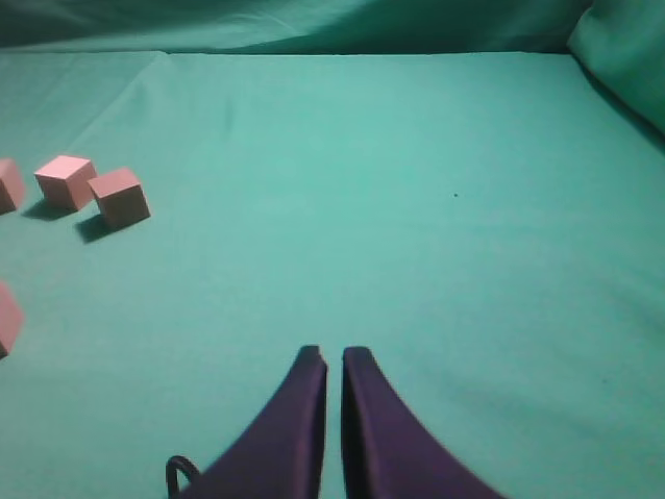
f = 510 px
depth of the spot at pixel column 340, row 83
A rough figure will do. About 582 mm
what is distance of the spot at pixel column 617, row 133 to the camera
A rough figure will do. About 469 mm
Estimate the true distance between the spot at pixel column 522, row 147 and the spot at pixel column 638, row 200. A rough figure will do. About 106 mm
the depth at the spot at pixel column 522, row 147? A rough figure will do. About 455 mm
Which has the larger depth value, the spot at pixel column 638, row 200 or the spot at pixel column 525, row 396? The spot at pixel column 638, row 200
